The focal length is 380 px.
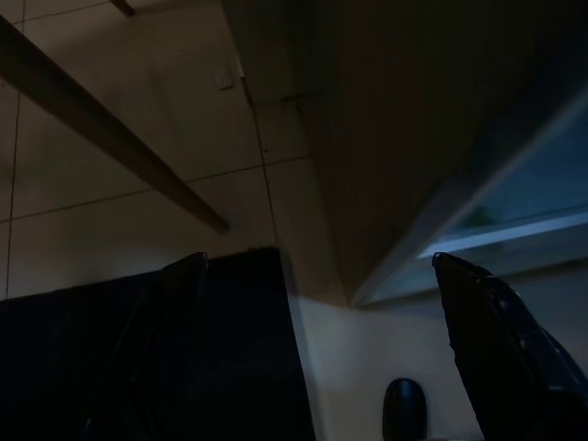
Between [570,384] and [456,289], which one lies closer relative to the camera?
[570,384]

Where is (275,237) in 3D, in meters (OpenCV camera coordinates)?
(-0.037, 0.033, 0.739)

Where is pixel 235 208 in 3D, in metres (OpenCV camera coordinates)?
(-0.119, -0.025, 0.767)

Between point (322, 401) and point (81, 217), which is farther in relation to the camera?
point (81, 217)

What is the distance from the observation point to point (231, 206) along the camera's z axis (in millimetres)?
770

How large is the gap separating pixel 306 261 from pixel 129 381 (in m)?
0.66

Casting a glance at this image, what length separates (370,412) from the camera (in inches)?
25.14

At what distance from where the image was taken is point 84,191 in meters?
0.82

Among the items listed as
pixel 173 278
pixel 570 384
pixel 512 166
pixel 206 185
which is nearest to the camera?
pixel 570 384

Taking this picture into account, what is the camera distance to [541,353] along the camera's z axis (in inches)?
2.66

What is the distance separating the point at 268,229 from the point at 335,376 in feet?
0.97

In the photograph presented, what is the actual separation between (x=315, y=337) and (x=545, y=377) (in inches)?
25.19

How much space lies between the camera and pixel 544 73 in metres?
0.10

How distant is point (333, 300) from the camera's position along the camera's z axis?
69.3 centimetres

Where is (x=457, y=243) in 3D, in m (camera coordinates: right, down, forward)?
(0.186, 0.026, 0.427)

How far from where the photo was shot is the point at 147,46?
88.7 centimetres

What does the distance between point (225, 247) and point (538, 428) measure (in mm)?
700

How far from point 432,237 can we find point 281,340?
0.50 m

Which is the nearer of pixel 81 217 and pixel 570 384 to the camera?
pixel 570 384

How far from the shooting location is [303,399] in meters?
0.65

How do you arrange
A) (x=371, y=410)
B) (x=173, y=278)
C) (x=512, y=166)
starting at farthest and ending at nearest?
(x=371, y=410), (x=512, y=166), (x=173, y=278)

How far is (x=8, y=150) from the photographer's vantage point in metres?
0.85

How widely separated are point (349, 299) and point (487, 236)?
0.30 meters
